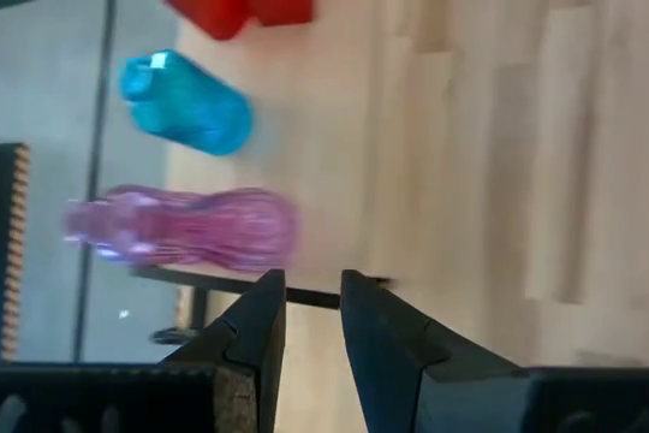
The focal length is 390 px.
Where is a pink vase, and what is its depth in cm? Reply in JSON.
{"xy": [150, 226], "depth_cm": 27.2}
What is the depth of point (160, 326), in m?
1.641
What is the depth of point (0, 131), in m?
2.204
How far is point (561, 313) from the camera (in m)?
0.357
